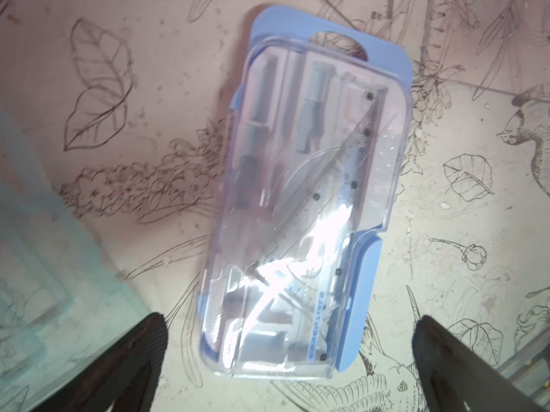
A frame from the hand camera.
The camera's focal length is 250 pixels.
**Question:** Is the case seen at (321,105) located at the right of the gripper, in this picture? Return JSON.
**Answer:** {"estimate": true}

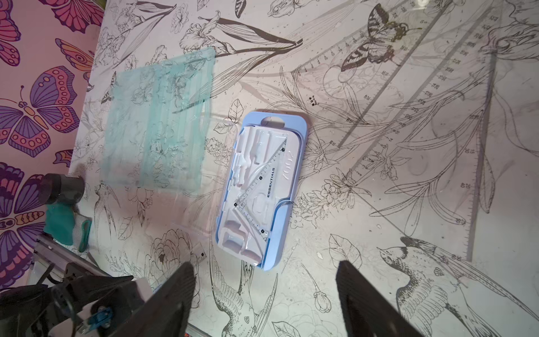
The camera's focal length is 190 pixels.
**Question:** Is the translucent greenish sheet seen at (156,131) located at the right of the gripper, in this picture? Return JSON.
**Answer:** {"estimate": false}

